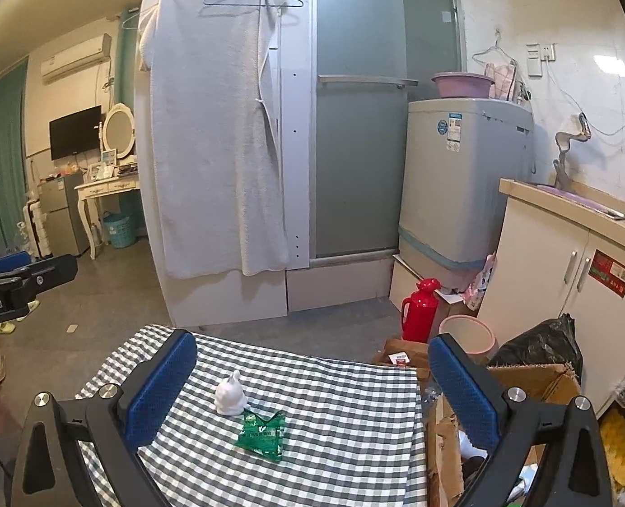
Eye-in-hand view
- How much distance separates the camera from the green packet?
- about 31.7 cm
- From this vantage point, how far off is the surface at (266,93)?
- about 93.8 cm
- is the surface at (538,188) behind the surface at (194,377) depth-wise
Reply YES or NO.
- YES
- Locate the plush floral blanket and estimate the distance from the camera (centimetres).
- not found
